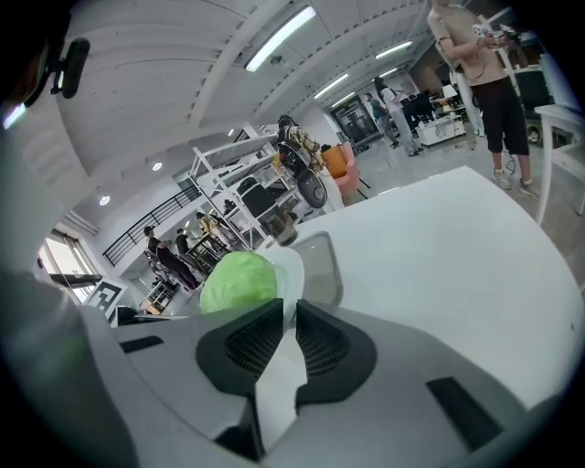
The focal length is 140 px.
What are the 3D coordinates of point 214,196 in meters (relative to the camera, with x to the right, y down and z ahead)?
(-1.252, -0.554, 2.064)

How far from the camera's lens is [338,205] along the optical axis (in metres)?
1.54

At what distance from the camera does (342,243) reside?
309 mm

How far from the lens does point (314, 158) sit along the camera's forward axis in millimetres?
1372

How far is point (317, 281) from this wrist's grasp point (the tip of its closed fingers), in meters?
0.16

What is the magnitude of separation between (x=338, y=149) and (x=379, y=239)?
2.23 m

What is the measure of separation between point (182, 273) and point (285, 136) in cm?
325.0

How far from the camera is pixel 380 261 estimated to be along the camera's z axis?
0.21 metres

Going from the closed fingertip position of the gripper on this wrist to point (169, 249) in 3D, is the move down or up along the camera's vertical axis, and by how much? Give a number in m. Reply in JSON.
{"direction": "down", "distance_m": 0.387}

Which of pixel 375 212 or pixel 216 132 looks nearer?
pixel 375 212

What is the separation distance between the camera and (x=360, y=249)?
26.0 centimetres

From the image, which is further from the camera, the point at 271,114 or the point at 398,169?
the point at 271,114

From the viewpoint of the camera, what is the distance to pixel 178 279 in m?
2.51

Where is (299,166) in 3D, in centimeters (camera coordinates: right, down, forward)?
(9.4, -69.5, 141.8)

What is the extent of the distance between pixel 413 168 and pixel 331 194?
1721 millimetres

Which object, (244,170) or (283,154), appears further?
(244,170)

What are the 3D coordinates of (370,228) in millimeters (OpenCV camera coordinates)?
(182, -6, 288)

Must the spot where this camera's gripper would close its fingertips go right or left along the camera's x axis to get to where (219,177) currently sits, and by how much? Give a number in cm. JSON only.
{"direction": "left", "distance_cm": 93.1}

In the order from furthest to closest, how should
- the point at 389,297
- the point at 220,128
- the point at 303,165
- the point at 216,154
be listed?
the point at 220,128, the point at 216,154, the point at 303,165, the point at 389,297

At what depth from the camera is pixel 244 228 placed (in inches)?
86.28

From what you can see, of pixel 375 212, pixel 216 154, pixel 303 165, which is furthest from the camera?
pixel 216 154

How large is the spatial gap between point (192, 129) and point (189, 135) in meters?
0.15

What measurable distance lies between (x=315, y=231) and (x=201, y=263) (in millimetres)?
3004

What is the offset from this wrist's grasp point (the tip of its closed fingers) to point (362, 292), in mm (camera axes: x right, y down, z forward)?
(116, 42, 79)

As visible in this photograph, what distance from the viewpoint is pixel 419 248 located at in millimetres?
174

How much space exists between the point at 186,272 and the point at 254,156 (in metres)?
2.79

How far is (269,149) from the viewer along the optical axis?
311.9 centimetres
